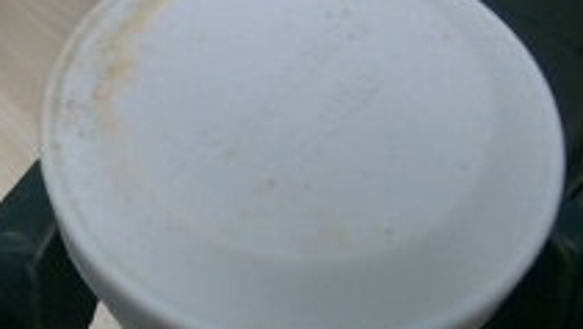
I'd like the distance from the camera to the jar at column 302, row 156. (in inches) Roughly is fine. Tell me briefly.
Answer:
About 3 in.
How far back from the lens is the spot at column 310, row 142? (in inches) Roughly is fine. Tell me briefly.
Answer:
Around 3 in.
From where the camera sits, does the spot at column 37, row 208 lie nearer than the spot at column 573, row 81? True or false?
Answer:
true
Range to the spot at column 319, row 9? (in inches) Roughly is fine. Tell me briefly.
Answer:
The spot at column 319, row 9 sits about 3 in away.
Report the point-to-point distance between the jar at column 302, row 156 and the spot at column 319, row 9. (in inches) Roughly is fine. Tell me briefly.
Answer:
Roughly 1 in.
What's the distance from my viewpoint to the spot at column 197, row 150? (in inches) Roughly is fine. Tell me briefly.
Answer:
3 in or so.
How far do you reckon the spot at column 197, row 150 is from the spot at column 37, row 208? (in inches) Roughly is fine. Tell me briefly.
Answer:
They're about 1 in apart.
